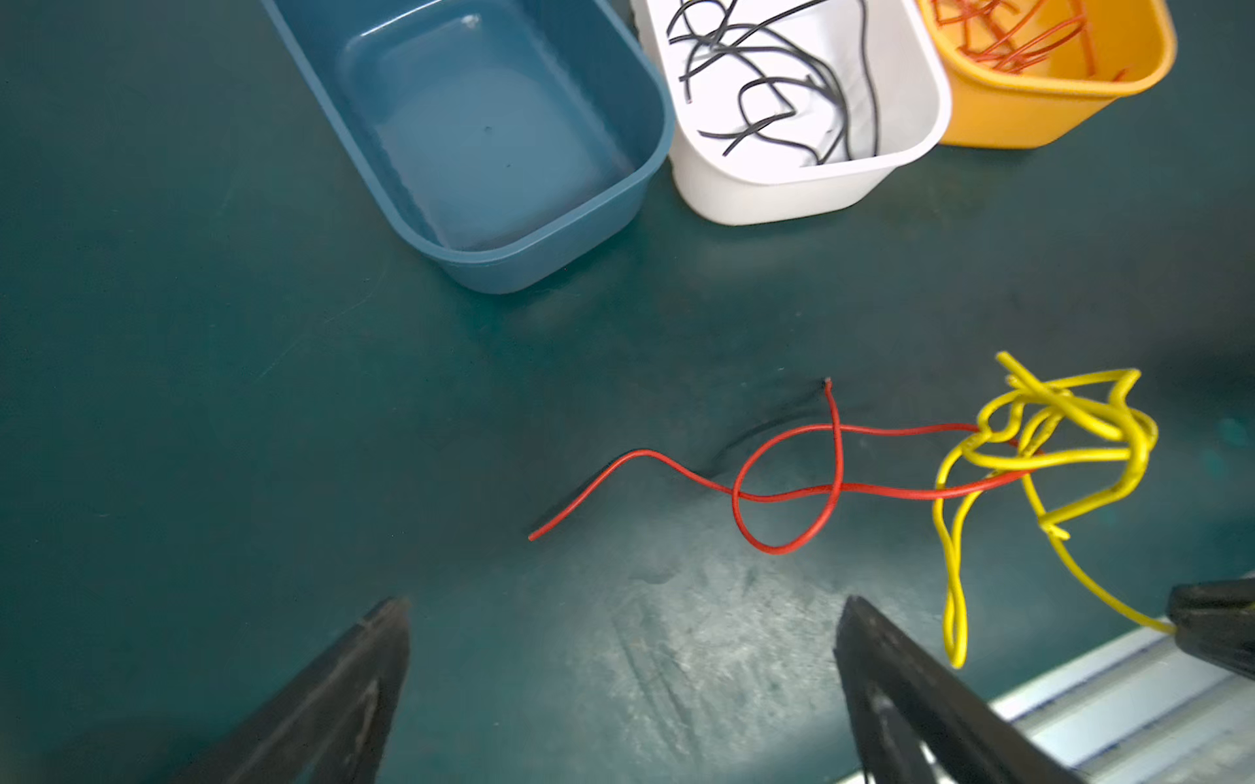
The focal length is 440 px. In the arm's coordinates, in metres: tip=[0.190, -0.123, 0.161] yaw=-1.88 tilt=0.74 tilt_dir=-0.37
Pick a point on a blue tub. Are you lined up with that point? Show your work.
Blue tub: pixel (499, 107)
Going straight down, the gripper lands at: (598, 556)
Gap right in the picture ≈ -0.072 m
Gap up in the picture ≈ 0.279 m
Picture right, in the arm's axes = (cos(yaw), sin(yaw)) = (cos(-1.88), sin(-1.88)) = (-0.304, -0.953)
Picture up, in the arm's axes = (-sin(yaw), cos(yaw)) = (0.953, -0.304)
Move = gap right × picture right + gap up × picture up = -0.072 × (-0.304, -0.953) + 0.279 × (0.953, -0.304) = (0.288, -0.016) m
Target = tip + move = (0.190, -0.123) + (0.288, -0.016) = (0.478, -0.139) m
Length of the move = √(0.288² + (-0.016)²) = 0.288 m
Lined up (within 0.02 m)? 0.288 ≥ 0.02, so no
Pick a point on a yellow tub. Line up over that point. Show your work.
Yellow tub: pixel (1013, 110)
Going straight down, the gripper lands at: (598, 556)
Gap right in the picture ≈ 0.265 m
Gap up in the picture ≈ 0.254 m
Picture right, in the arm's axes = (cos(yaw), sin(yaw)) = (cos(-1.88), sin(-1.88)) = (-0.304, -0.953)
Picture up, in the arm's axes = (-sin(yaw), cos(yaw)) = (0.953, -0.304)
Move = gap right × picture right + gap up × picture up = 0.265 × (-0.304, -0.953) + 0.254 × (0.953, -0.304) = (0.162, -0.330) m
Target = tip + move = (0.190, -0.123) + (0.162, -0.330) = (0.352, -0.453) m
Length of the move = √(0.162² + (-0.330)²) = 0.368 m
Lined up before the move (within 0.02 m)? 0.368 ≥ 0.02, so no
